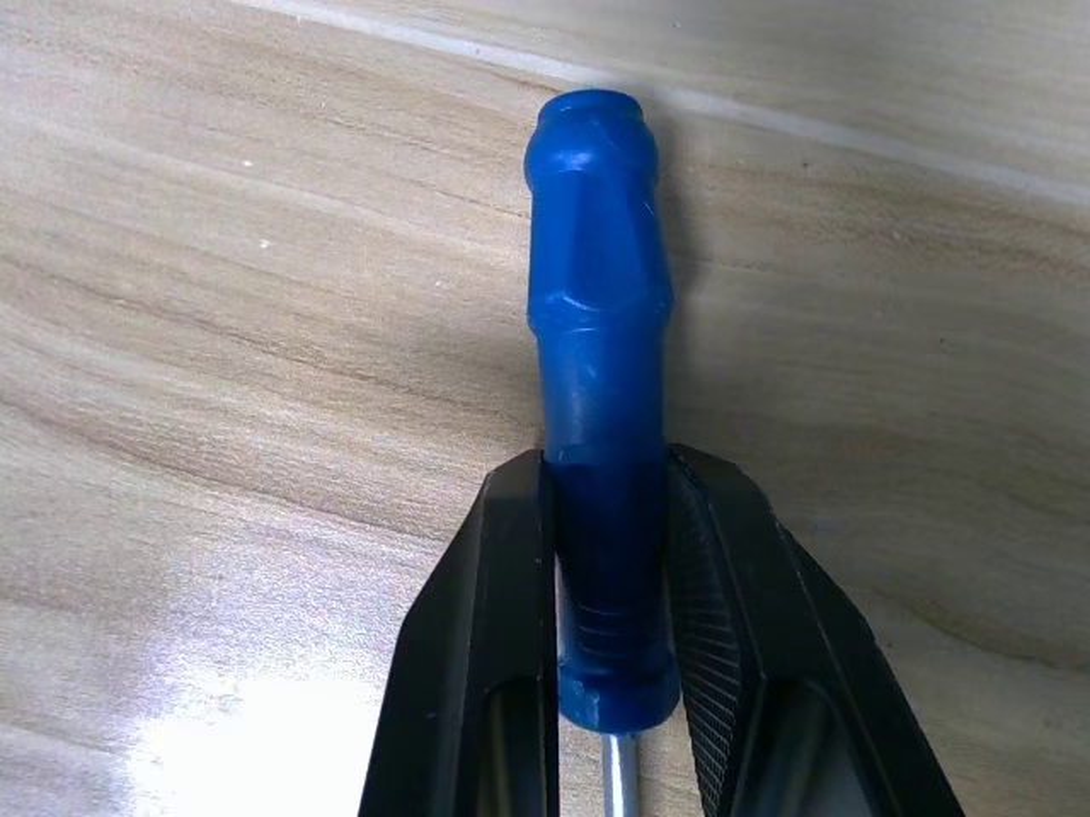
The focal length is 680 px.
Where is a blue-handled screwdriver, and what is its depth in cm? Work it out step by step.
Location: (598, 339)
Opposite edges: (595, 90), (610, 732)
Apparent size = sqrt((610 - 595)^2 + (732 - 90)^2) = 642 px
Actual size ≈ 8.8 cm
Depth = focal length * actual size / apparent size = 680 * 8.8 / 642 = 9.3 cm
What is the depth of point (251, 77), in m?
0.113
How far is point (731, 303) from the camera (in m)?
0.108
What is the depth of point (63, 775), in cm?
10.5
